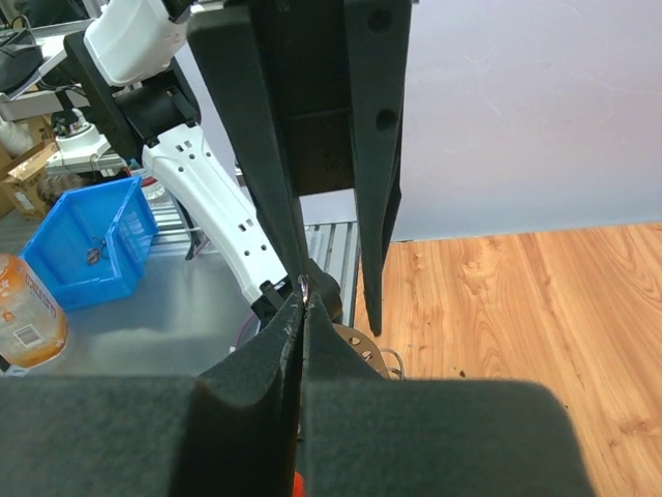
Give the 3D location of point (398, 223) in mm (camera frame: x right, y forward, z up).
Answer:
(117, 771, 44)

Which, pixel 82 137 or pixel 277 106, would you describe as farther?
pixel 82 137

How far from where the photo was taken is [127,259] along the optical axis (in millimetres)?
727

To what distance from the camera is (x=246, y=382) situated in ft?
0.249

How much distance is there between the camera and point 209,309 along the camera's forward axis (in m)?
0.672

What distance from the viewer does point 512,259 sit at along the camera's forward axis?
641 millimetres

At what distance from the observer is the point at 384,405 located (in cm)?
3.3

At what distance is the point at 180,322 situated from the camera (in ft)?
2.157

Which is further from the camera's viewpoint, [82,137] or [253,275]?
[82,137]

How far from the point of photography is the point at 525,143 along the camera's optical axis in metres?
0.665

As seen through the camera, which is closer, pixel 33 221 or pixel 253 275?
pixel 253 275

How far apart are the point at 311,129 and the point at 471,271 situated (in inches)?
20.04

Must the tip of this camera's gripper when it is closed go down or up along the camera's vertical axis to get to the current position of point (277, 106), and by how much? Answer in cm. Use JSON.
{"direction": "up", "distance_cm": 7.1}

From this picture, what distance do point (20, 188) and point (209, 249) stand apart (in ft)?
8.669

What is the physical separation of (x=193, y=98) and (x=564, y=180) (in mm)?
556

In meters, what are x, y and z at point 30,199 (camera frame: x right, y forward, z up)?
(-1.919, 2.781, 0.314)

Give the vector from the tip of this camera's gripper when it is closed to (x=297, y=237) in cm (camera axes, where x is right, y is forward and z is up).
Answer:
(-0.4, 1.8, 2.3)

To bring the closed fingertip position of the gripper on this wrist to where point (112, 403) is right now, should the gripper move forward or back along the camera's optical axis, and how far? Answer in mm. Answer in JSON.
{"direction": "back", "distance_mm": 117}

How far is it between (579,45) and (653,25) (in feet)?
0.273

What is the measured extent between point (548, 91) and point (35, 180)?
301.1cm

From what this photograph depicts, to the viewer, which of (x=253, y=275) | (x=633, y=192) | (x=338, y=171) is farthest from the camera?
(x=633, y=192)

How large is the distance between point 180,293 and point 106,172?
2.300ft

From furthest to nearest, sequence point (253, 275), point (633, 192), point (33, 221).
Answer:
point (33, 221) > point (633, 192) > point (253, 275)

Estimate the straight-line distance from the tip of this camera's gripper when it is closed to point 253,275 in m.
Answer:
0.302

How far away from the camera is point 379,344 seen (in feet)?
1.846

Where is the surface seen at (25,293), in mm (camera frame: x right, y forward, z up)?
(-410, 585, -60)

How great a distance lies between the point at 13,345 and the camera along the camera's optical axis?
0.594 metres
